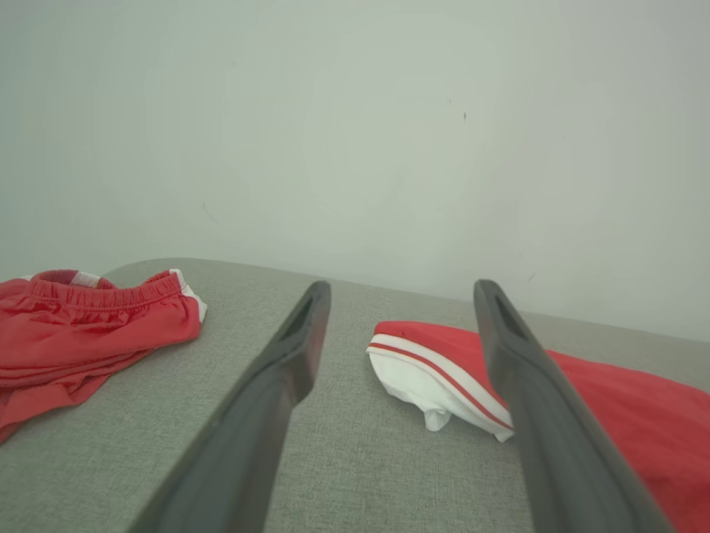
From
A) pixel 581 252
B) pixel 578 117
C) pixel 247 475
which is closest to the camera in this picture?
pixel 247 475

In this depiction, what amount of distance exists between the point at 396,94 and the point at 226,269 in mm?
367

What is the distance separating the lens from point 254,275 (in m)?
0.495

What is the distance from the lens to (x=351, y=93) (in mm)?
572

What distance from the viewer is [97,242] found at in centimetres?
72.3

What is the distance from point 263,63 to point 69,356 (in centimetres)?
49.4

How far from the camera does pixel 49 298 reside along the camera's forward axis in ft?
0.983

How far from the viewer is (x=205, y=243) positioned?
2.270 feet

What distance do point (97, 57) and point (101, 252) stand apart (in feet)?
1.112

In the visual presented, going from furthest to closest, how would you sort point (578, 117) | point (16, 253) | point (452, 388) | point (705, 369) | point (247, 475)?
point (16, 253)
point (578, 117)
point (705, 369)
point (452, 388)
point (247, 475)

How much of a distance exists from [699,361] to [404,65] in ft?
1.924

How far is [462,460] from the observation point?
0.773ft

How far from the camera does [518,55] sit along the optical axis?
1.699 ft

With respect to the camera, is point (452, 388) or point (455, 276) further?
point (455, 276)

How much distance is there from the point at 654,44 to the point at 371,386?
643mm

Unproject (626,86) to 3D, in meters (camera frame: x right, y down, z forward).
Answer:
(0.419, -0.280, 0.505)

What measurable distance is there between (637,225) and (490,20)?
1.363ft

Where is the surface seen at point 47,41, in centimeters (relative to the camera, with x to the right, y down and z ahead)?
(-49.4, -36.2, 61.4)

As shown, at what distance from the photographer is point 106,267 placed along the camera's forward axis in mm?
740

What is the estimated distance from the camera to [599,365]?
11.19 inches

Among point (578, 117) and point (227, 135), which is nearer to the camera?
point (578, 117)

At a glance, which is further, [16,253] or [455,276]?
[16,253]

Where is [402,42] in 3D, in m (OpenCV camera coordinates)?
(0.072, -0.336, 0.538)
